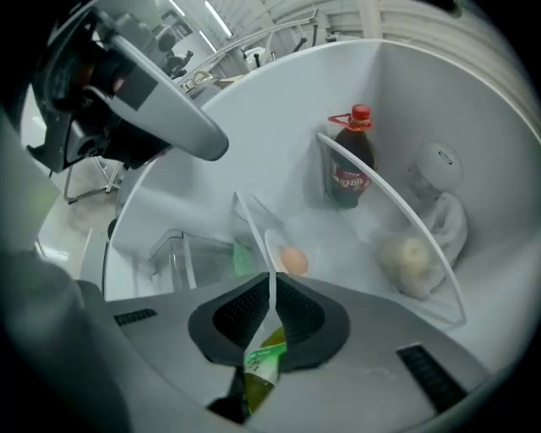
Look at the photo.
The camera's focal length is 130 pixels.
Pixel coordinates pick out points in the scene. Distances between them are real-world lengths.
> What is the Euclidean distance between the spot at pixel (376, 254) and the spot at pixel (386, 205)?
~16.6cm
> Calculate the distance from the spot at pixel (265, 167) to the spot at pixel (322, 262).
~33.4cm
> Say the depth of the dark bottle. (Use "skip" if it's out of view.)
~22.2cm
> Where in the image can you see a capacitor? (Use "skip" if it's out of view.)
skip
